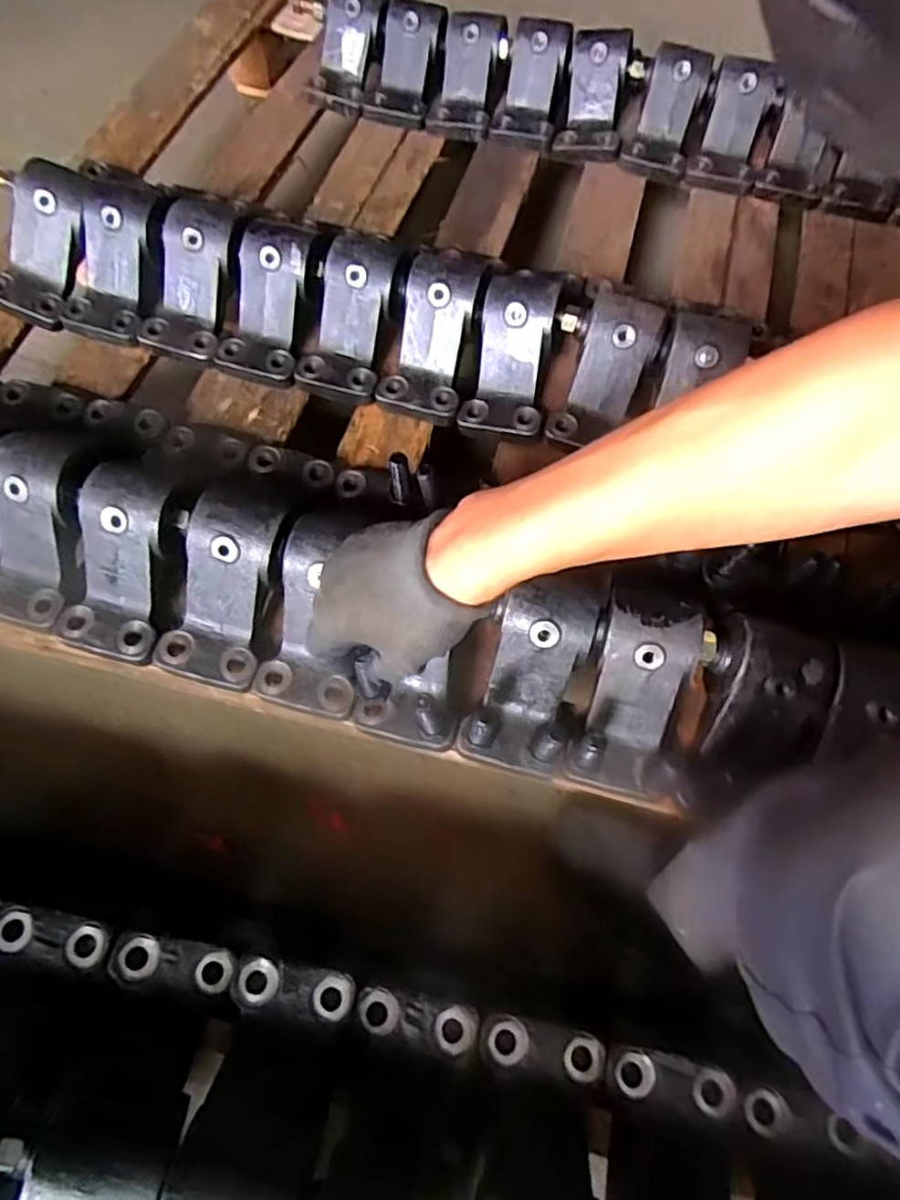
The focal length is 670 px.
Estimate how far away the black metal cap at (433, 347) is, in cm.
64.7
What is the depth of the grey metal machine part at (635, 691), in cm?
50.9
